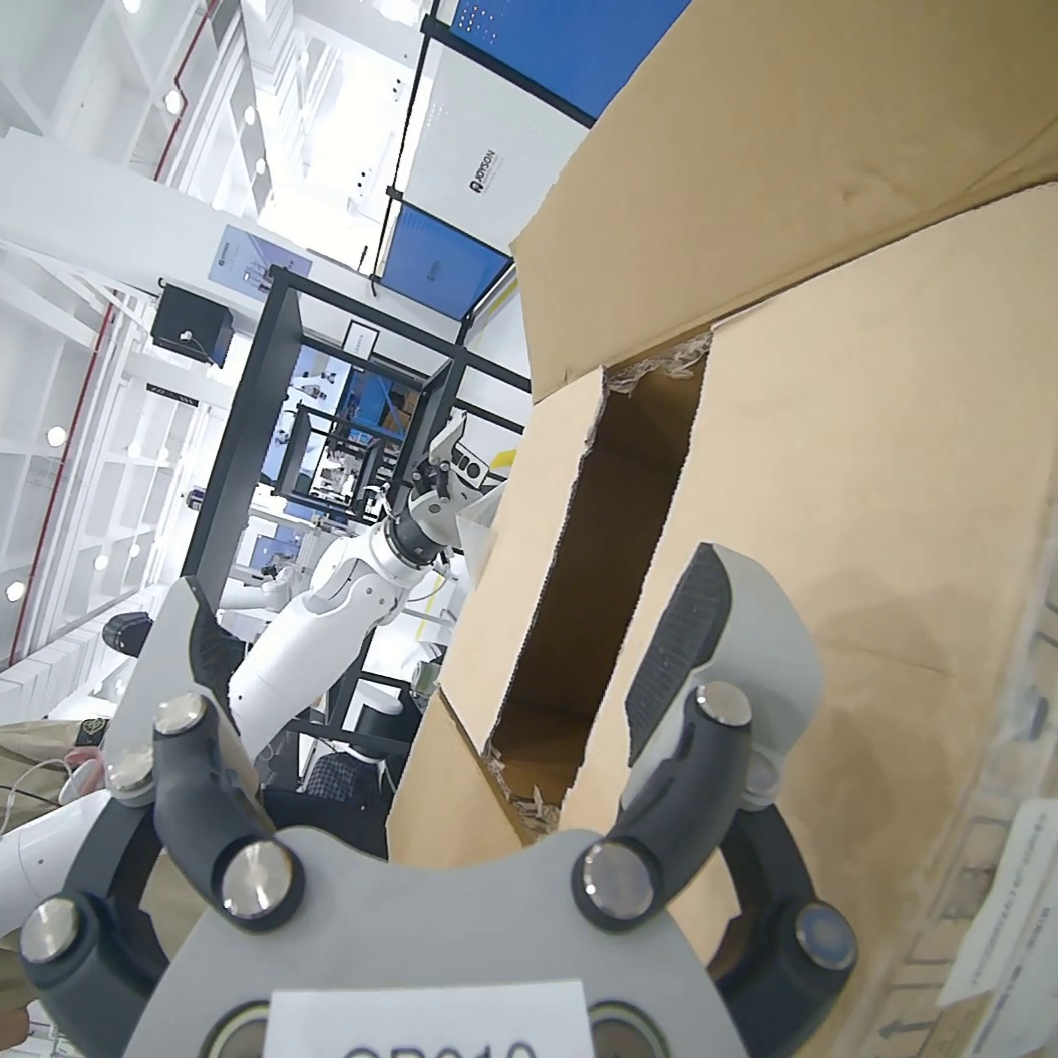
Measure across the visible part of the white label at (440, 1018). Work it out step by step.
Physical size ≈ 3.4 cm
Edges: (269, 1018), (588, 1018)
Size in the image = 588 − 269 = 319 px
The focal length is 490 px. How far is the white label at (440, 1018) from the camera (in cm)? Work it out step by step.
Depth = focal length × physical size / size in the image = 490 × 3.4 / 319 = 5.2 cm
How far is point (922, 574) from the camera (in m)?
0.106
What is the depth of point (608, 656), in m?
0.384
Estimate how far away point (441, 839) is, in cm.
28.5
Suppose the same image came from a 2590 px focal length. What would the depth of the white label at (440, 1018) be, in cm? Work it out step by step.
Depth = focal length × physical size / size in the image = 2590 × 3.4 / 319 = 27.6 cm
